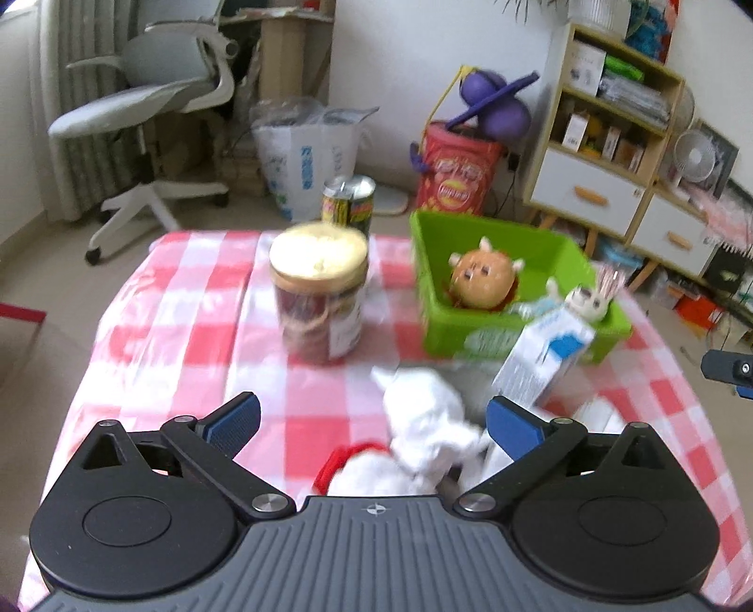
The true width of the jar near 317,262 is 7.2 cm.
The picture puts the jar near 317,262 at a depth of 27.0 cm.
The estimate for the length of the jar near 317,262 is 12.8 cm.
